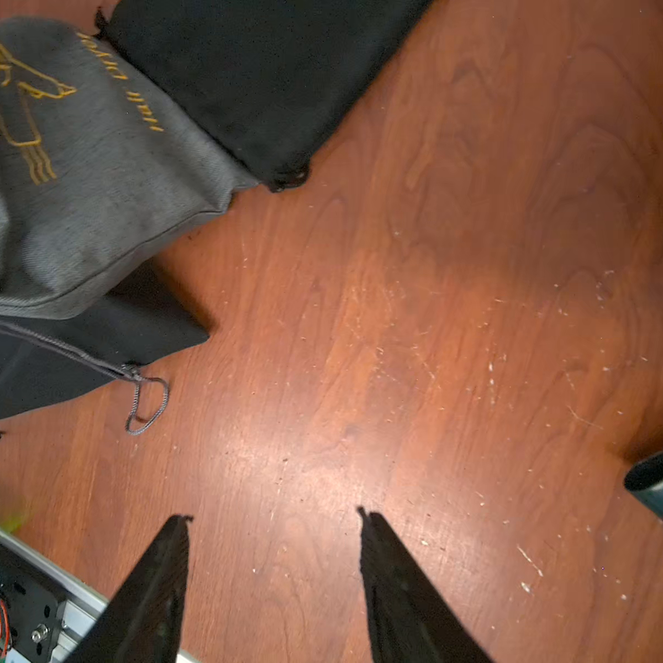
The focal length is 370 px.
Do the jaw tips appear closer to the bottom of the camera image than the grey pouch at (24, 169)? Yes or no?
Yes.
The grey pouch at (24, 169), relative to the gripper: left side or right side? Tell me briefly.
The grey pouch at (24, 169) lies to the gripper's left.
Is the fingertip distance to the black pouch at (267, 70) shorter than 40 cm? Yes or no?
Yes.
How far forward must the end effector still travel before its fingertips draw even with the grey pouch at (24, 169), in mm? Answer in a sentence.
The remaining forward travel before the fingers are even with the grey pouch at (24, 169) is 150 mm.
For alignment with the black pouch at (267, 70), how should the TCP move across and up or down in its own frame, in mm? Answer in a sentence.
It's 8 mm to the left and 119 mm up in the gripper's frame.
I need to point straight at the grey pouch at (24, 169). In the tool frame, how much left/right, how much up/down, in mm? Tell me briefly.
You'd move 137 mm to the left and 69 mm up.
